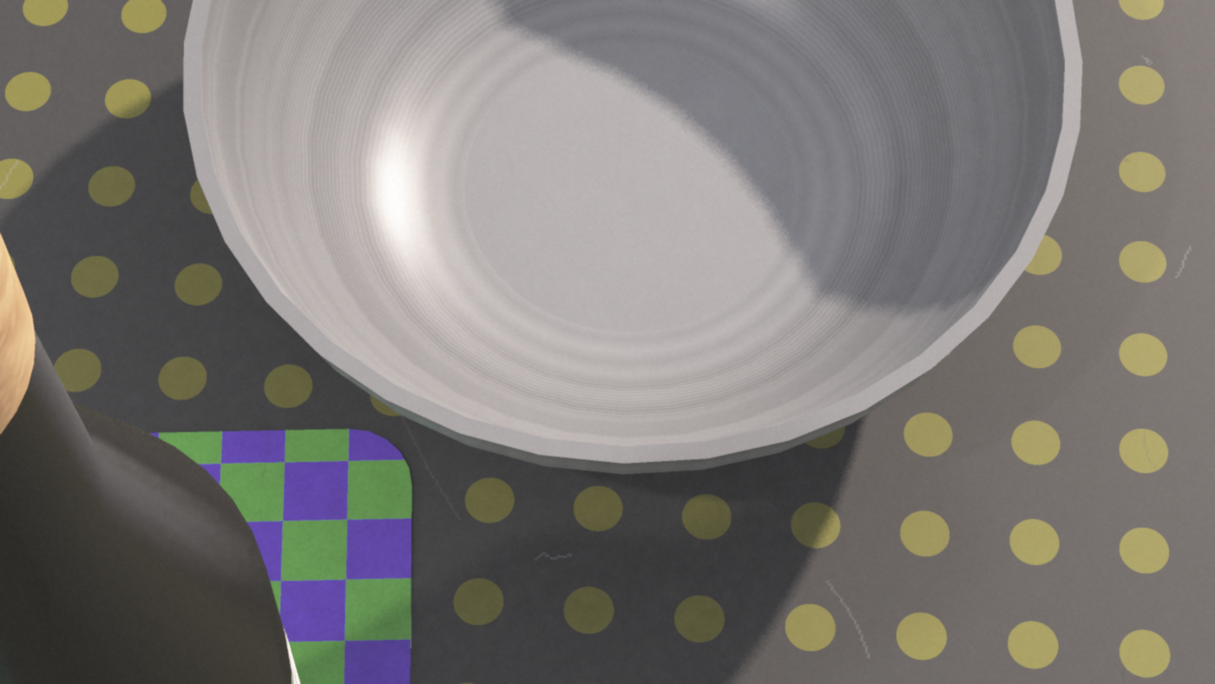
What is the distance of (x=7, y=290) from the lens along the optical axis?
254 millimetres

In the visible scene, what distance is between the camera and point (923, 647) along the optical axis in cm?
48.1

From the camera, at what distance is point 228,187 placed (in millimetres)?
472

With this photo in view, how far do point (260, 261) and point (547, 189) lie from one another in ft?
0.248

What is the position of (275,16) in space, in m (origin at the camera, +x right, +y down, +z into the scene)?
(-0.060, -0.059, 0.502)

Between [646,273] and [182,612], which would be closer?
[182,612]

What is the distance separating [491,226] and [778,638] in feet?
0.311

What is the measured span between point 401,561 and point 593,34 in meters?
0.113

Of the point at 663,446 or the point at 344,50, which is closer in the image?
the point at 663,446

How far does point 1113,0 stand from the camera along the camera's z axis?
0.541m

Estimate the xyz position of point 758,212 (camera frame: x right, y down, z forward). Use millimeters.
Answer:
(28, -24, 515)

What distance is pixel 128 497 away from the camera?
0.305 meters

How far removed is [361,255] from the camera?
50.0cm

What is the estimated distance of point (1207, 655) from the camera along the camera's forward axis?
48.0cm

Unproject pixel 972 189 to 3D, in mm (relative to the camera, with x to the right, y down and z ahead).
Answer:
(65, -27, 496)

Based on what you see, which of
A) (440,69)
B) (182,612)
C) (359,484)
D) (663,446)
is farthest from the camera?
(440,69)

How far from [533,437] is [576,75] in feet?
0.352

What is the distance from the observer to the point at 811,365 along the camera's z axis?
49.1 cm

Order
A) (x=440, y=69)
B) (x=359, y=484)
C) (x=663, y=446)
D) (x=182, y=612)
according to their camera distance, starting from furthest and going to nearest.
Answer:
(x=440, y=69) > (x=359, y=484) > (x=663, y=446) > (x=182, y=612)

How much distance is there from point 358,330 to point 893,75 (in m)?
0.114

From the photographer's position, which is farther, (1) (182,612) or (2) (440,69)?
(2) (440,69)

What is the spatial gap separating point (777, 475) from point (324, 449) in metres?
0.081

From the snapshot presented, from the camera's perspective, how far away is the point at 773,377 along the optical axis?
0.492 metres
